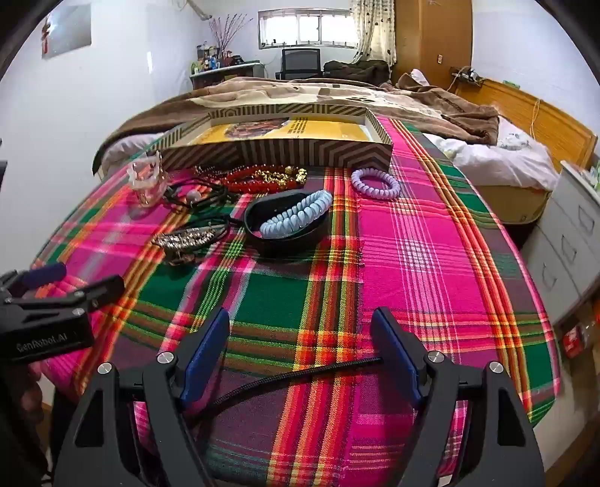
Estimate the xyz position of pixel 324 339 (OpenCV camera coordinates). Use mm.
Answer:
(14, 46, 114)

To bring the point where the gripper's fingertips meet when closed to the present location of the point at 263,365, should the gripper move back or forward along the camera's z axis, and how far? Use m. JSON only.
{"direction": "back", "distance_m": 0.025}

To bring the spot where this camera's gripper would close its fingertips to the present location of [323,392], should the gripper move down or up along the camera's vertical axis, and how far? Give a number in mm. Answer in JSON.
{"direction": "down", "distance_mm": 30}

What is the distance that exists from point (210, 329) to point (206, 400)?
0.042 metres

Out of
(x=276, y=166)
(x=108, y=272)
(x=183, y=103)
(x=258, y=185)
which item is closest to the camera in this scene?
(x=108, y=272)

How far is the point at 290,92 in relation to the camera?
88.8cm

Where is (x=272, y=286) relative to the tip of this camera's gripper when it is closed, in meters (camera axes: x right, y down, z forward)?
(-0.017, -0.015, 0.010)

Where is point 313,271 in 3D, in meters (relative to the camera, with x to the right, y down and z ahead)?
(0.010, 0.013, 0.146)

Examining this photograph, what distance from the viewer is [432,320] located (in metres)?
0.117

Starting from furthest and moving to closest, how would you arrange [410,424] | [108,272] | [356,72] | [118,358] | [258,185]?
[356,72], [258,185], [108,272], [118,358], [410,424]

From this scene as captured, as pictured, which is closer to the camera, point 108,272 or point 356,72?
point 108,272

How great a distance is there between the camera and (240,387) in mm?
96

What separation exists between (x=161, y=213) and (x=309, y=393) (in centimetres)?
20.6

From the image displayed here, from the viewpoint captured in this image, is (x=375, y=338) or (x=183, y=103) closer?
(x=375, y=338)

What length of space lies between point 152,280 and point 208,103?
2.851 ft

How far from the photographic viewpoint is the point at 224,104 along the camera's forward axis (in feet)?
2.439

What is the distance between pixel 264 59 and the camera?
6.401 feet

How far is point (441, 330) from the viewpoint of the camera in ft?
0.367

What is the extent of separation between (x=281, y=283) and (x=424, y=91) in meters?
1.941

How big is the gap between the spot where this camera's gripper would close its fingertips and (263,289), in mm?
27

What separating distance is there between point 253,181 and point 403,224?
15.5cm

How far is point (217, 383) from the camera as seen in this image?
9.7 centimetres

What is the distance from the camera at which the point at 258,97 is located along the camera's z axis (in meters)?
0.811

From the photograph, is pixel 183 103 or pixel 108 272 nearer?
pixel 108 272

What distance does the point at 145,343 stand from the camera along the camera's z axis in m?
0.108

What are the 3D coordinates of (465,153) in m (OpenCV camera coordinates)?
(0.507, -0.298, 0.515)

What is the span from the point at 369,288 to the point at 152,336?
0.449ft
